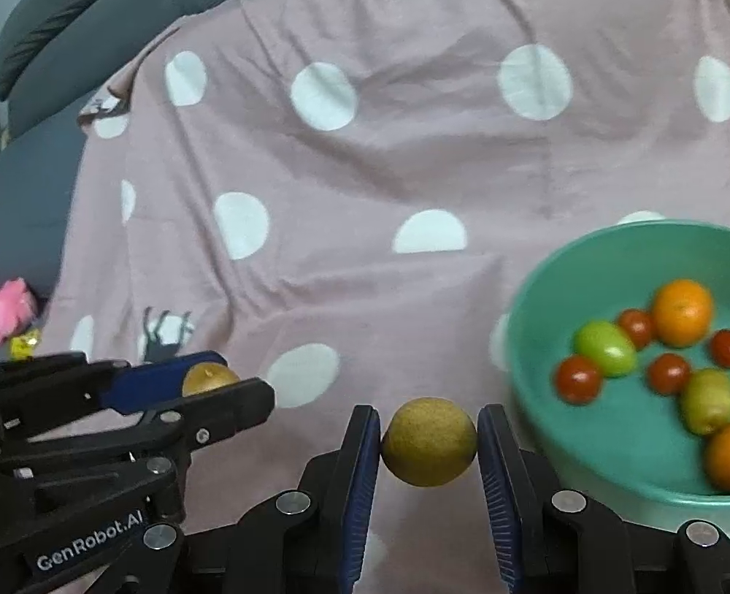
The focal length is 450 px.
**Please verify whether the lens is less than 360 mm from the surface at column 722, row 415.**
Yes

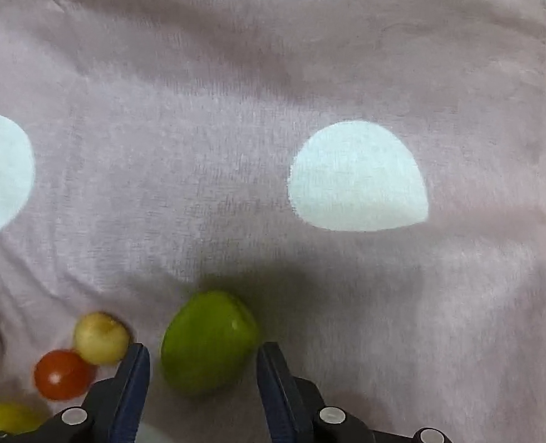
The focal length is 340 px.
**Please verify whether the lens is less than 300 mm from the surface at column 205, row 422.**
Yes

